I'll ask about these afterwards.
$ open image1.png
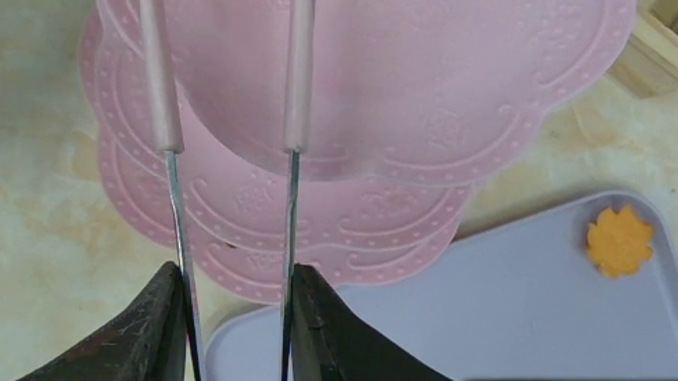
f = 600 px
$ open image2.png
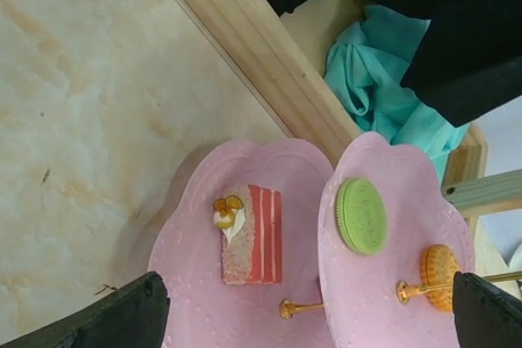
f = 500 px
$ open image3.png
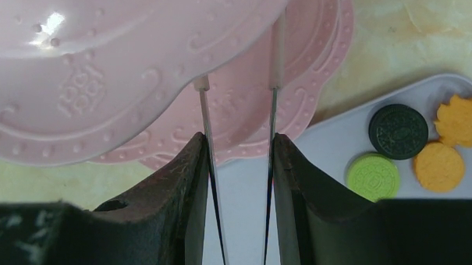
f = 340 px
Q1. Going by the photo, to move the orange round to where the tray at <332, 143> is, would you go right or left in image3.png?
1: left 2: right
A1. 1

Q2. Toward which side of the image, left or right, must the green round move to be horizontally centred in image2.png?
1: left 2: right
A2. 1

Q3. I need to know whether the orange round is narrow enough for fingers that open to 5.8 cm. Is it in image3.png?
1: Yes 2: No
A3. 1

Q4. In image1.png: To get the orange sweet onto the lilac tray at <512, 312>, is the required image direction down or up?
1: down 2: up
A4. 1

